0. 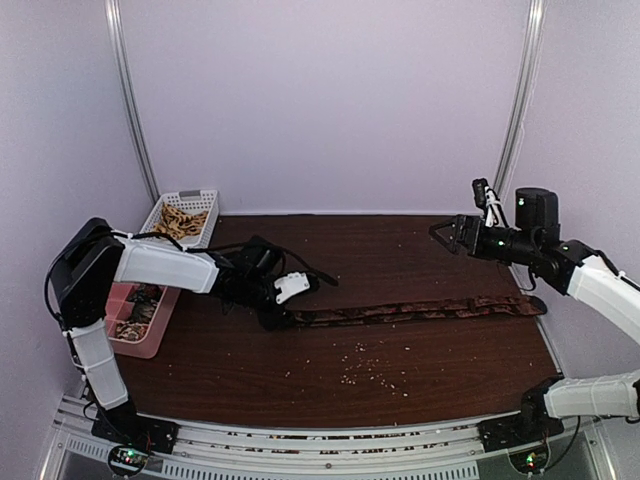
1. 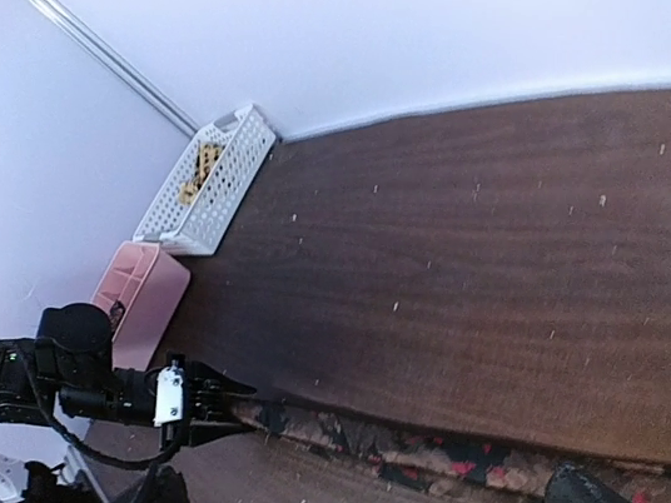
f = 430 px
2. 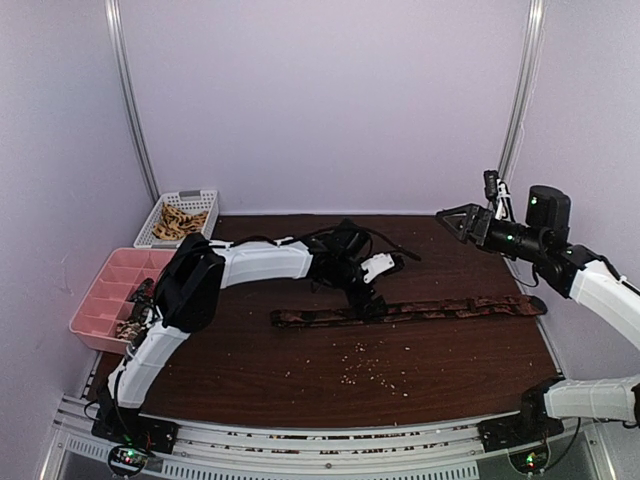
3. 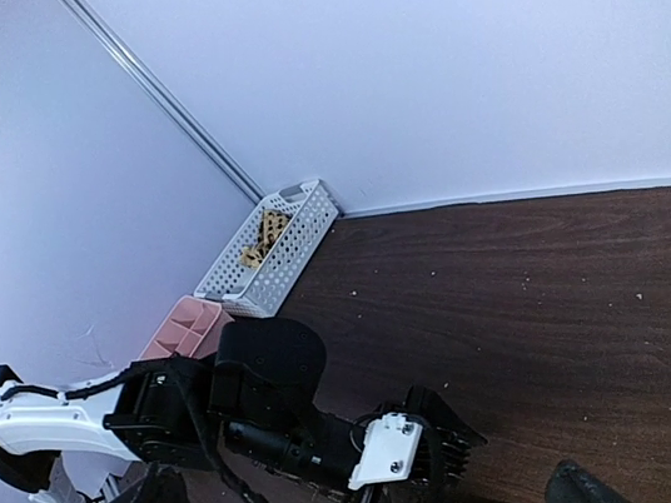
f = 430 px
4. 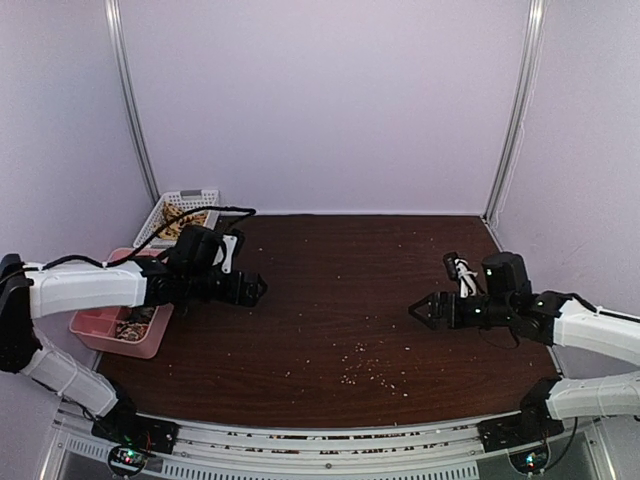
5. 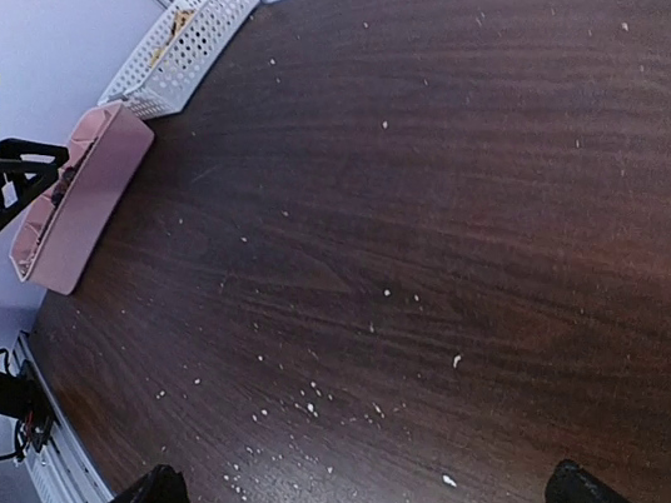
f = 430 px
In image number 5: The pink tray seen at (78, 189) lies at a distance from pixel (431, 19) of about fifty centimetres.
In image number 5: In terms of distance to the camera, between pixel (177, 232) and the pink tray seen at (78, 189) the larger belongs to the pink tray seen at (78, 189).
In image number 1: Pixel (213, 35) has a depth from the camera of sixty-two centimetres.
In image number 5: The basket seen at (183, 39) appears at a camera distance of fifty-seven centimetres.
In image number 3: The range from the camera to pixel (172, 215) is eighty-nine centimetres.
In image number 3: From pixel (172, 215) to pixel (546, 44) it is seventy-nine centimetres.
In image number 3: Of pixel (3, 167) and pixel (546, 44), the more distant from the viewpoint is pixel (3, 167).
